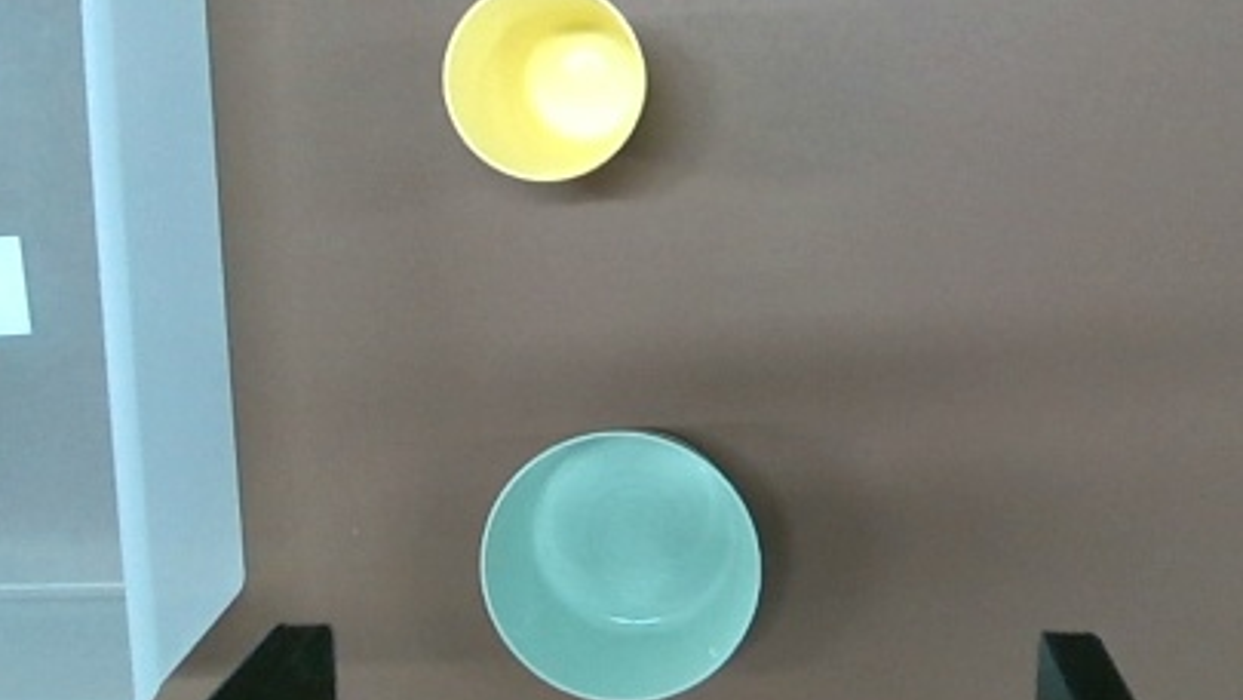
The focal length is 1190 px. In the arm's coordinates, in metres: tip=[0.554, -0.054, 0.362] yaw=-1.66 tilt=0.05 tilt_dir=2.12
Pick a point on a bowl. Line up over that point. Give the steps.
Bowl: at (618, 554)
Going straight down, the gripper lands at: (777, 243)
Gap right in the image ≈ -0.076 m
Gap up in the image ≈ -0.143 m
Image right, in the arm's axes = (cos(yaw), sin(yaw)) = (cos(-1.66), sin(-1.66)) = (-0.089, -0.996)
Image up, in the arm's axes = (-sin(yaw), cos(yaw)) = (0.996, -0.089)
Move = gap right × image right + gap up × image up = -0.076 × (-0.089, -0.996) + (-0.143) × (0.996, -0.089) = (-0.136, 0.088) m
Goal = tip + move = (0.554, -0.054) + (-0.136, 0.088) = (0.418, 0.034) m
Distance to move = √((-0.136)² + 0.088²) = 0.162 m
Already lined up (within 0.02 m)? 0.162 ≥ 0.02, so no
